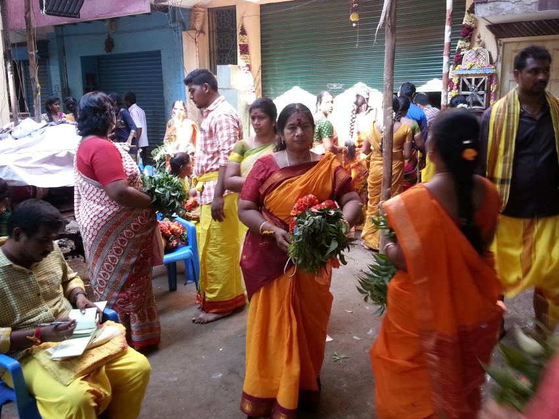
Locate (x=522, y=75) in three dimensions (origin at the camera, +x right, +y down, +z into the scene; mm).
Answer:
(1689, -934, 3562)

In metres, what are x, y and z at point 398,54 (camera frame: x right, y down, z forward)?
(2.07, -2.70, 8.92)

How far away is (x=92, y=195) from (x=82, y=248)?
2.23 metres

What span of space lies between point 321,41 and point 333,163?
7412 millimetres

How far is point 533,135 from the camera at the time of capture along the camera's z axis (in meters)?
3.60

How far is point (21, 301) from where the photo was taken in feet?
8.90

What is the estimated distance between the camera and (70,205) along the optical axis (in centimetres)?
597

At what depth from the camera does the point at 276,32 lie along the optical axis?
10588mm

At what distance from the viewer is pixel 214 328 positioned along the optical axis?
15.3ft

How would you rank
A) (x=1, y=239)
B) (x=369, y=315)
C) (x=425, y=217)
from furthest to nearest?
(x=369, y=315) → (x=1, y=239) → (x=425, y=217)

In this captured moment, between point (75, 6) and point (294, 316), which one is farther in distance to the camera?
point (75, 6)

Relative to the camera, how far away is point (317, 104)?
9.38 m

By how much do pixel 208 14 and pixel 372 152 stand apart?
6.25 m

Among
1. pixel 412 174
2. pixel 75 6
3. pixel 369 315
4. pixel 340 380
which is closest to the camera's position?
pixel 340 380

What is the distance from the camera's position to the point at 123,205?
12.5 feet

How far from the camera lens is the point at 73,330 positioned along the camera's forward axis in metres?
2.75

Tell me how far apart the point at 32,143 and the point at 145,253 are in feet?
7.27

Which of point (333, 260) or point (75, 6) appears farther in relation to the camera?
point (75, 6)

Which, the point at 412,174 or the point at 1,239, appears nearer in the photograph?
the point at 1,239

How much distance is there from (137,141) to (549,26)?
7.71 metres

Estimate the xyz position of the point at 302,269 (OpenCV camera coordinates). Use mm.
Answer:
(137, 358, 3054)

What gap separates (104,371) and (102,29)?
1289cm

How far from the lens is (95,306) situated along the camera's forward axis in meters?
3.09
